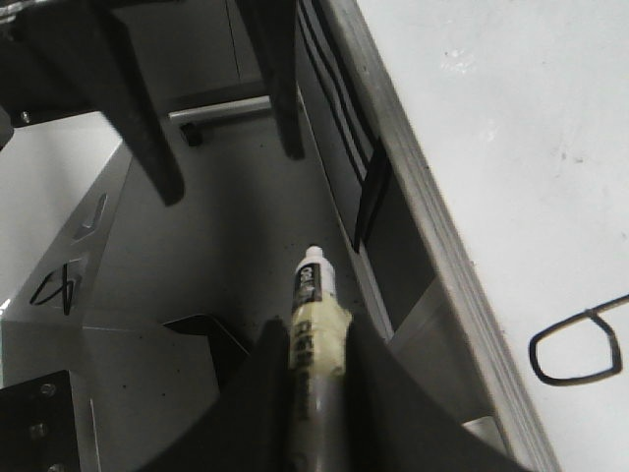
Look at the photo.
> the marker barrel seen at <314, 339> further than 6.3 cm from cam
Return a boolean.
True
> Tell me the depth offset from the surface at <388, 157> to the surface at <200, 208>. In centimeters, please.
Approx. 98.2 cm.
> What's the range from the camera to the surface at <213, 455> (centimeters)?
Approx. 6.4 cm.
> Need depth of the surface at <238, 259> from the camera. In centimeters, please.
Approx. 122.7 cm.
